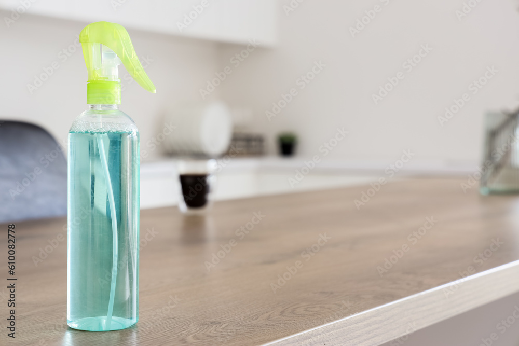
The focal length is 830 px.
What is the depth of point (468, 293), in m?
0.834
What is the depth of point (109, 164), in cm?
62.2
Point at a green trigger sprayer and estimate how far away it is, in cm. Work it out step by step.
Position in the image: (104, 190)
Edges: (98, 331), (108, 24)
Span in the image = sqrt((108 - 98)^2 + (331 - 24)^2) = 307 px
Physical span: about 23.0 cm
Depth = focal length * physical span / span in the image = 830 * 23.0 / 307 = 62.2 cm
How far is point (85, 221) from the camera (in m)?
0.623
